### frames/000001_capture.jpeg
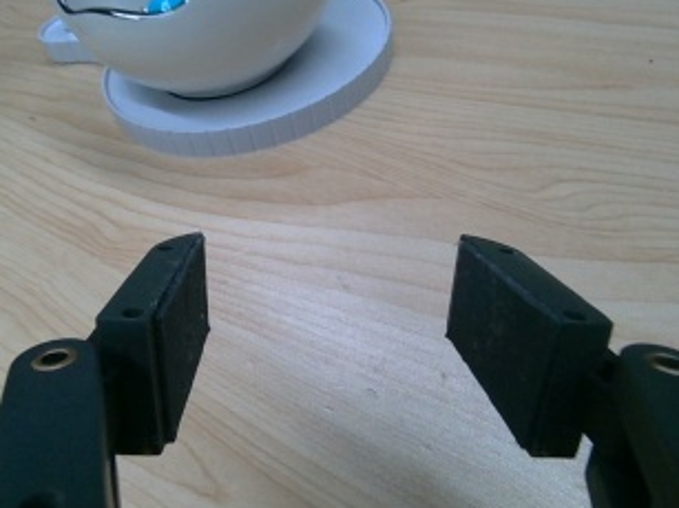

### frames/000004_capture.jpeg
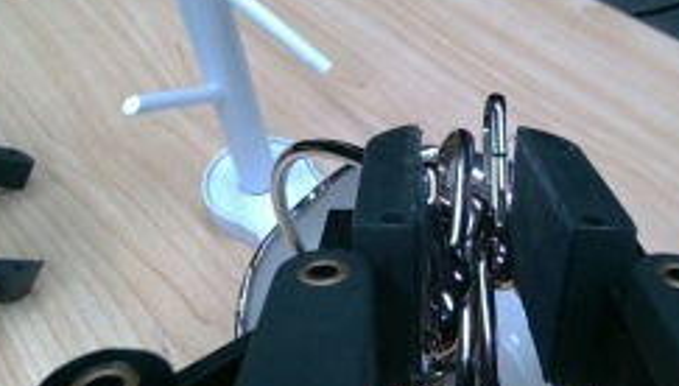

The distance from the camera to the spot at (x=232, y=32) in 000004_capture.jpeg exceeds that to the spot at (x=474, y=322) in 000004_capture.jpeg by 15.3 cm.
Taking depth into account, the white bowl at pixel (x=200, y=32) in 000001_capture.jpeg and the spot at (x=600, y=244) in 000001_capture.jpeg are 17.0 cm apart.
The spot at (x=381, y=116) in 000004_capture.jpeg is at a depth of 36.1 cm.
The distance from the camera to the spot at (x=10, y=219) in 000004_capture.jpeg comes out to 34.8 cm.
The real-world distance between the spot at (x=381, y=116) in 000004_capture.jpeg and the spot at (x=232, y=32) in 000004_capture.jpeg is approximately 13.5 cm.
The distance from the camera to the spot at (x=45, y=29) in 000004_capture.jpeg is 44.6 cm.
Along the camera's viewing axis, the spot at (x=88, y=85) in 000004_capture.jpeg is 40.5 cm out.
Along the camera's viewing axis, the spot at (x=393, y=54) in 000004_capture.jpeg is 39.1 cm out.
